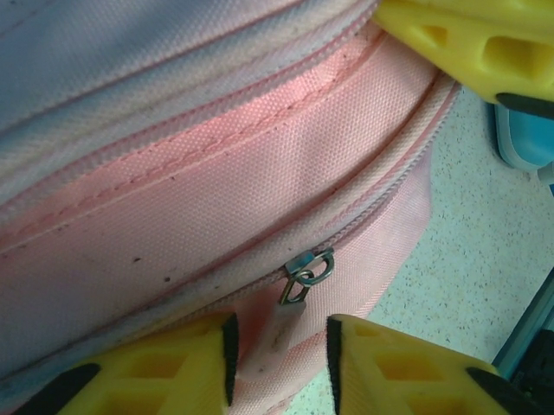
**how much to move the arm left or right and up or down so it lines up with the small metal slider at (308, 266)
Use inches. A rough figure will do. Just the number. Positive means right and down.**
0, -1

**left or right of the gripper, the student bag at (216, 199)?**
left

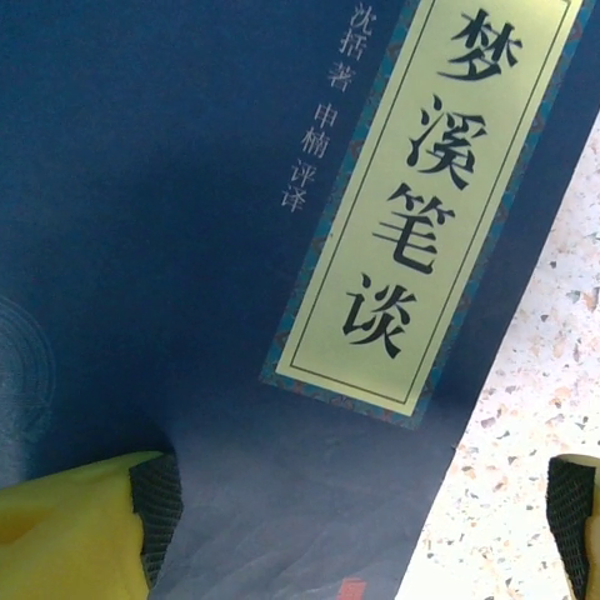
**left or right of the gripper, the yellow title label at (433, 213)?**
right

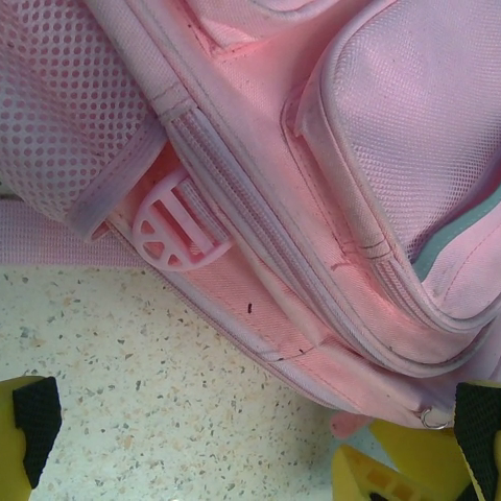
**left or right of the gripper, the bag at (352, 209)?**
right

